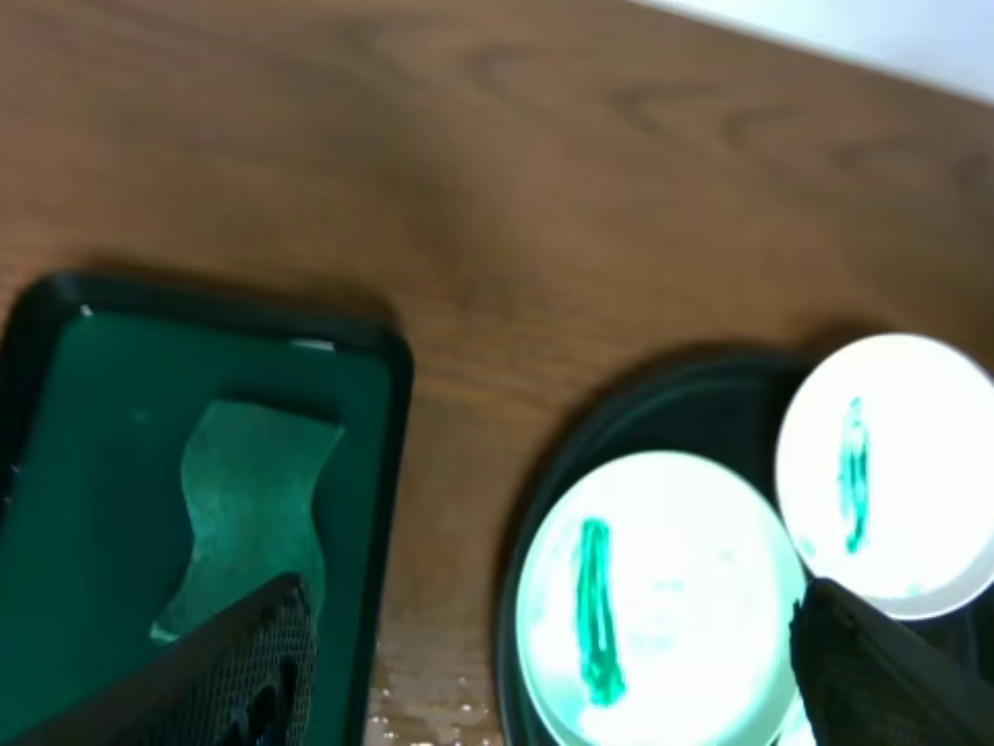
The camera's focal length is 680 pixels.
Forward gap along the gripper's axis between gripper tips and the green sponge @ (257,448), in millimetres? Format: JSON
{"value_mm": 213}
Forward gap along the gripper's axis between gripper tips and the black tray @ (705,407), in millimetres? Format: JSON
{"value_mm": 324}
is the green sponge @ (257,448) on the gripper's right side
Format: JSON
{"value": false}
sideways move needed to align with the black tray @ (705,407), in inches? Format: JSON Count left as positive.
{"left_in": -3.9}
